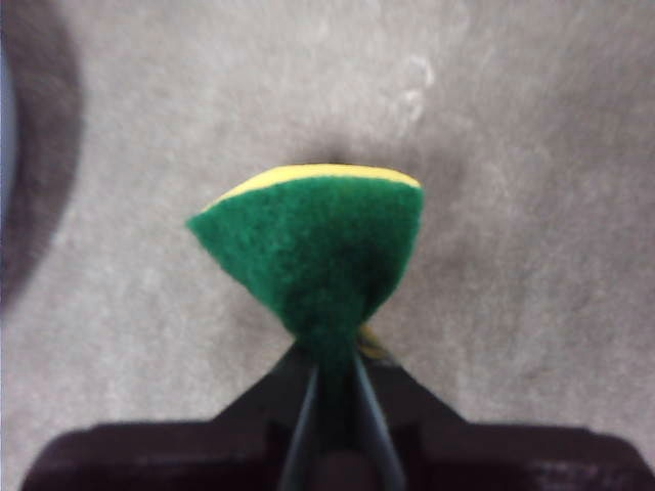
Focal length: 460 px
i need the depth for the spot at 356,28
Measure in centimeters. 16 cm
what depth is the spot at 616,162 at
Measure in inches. 6 in
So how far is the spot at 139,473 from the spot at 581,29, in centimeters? 18 cm
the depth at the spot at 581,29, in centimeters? 15 cm
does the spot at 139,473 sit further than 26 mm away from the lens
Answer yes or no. yes
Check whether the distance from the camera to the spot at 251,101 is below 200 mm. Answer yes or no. yes
